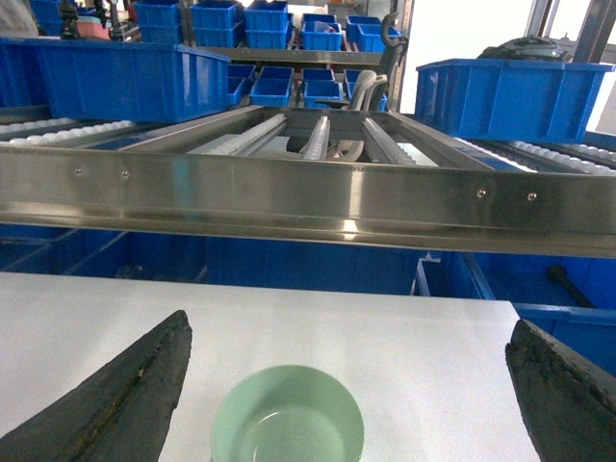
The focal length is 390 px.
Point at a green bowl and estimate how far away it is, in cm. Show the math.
Position in the image: (287, 413)
Edges: (217, 413), (360, 413)
Size in the image = 360 - 217 = 143 px
Actual size ≈ 11.9 cm
Distance from the camera = focal length × actual size / size in the image = 390 × 11.9 / 143 = 32.5 cm
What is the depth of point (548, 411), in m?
0.08
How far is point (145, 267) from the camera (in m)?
1.19
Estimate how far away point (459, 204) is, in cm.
45.7
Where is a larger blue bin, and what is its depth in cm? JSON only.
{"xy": [22, 86], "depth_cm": 91.5}
